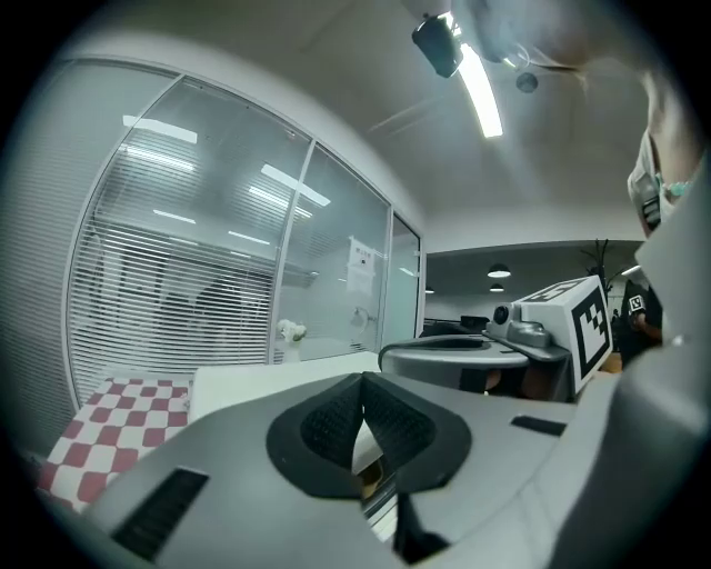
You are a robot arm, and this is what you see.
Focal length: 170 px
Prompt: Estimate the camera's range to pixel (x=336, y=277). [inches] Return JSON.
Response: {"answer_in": 47.3}

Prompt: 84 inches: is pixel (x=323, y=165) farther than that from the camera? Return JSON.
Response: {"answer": false}

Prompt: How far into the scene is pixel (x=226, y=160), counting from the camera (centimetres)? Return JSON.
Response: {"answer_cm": 63.6}

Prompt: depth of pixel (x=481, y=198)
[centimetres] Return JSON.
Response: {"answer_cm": 202.0}

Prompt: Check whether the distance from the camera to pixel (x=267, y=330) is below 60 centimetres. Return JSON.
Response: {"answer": false}

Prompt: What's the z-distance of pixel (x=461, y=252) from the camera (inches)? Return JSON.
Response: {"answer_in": 87.1}

